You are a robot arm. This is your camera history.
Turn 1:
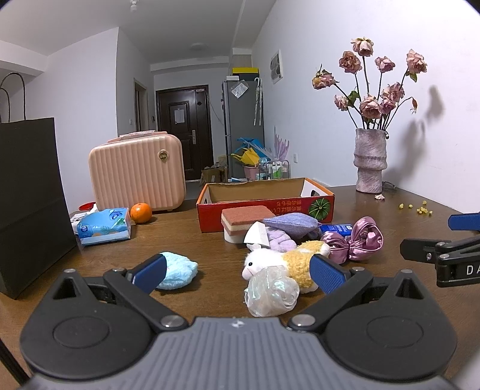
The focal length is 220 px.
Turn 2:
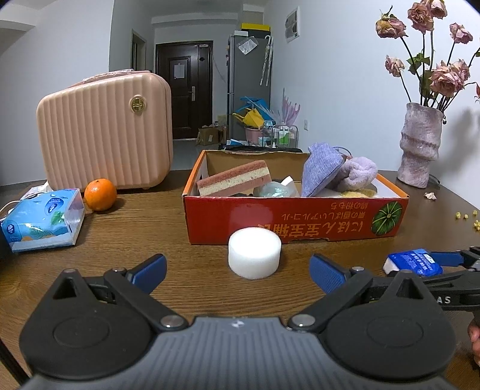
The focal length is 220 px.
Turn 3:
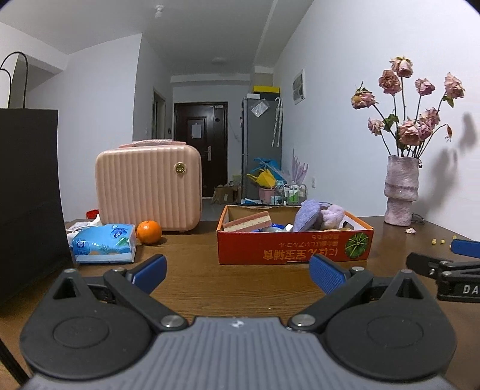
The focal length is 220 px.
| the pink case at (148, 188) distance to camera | 552 millimetres |
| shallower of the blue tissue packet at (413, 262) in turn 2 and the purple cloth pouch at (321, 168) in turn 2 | the blue tissue packet |
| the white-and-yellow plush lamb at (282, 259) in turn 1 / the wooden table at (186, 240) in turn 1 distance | 257 millimetres |
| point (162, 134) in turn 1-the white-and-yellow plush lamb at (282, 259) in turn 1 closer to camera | the white-and-yellow plush lamb at (282, 259) in turn 1 |
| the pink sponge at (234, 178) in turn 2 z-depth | 296 millimetres |
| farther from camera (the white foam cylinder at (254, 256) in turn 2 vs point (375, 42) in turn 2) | point (375, 42) in turn 2 |
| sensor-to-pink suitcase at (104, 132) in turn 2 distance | 353 millimetres |
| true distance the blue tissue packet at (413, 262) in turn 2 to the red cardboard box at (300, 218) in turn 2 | 158 millimetres |
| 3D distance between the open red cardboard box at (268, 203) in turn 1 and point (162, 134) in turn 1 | 383 millimetres |
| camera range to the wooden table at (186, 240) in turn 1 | 483 millimetres |
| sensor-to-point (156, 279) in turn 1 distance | 121 millimetres |
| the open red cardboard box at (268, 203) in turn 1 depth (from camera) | 497 millimetres |
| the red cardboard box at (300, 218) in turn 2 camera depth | 269 millimetres |
